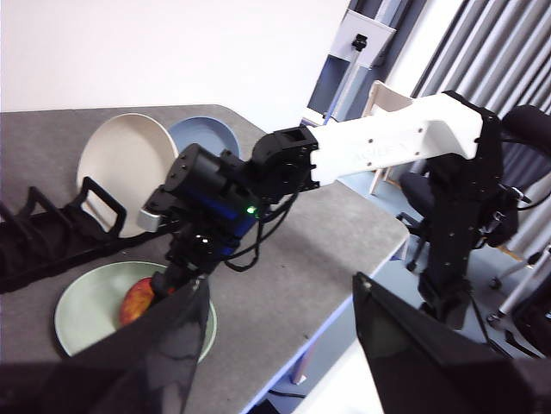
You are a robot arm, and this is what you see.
1. Ranking the spot at (154, 144) and the plate located at (87, 302) by distance from the camera, which comes out farther? If something is missing from the image, reply null.
The spot at (154, 144) is the more distant one.
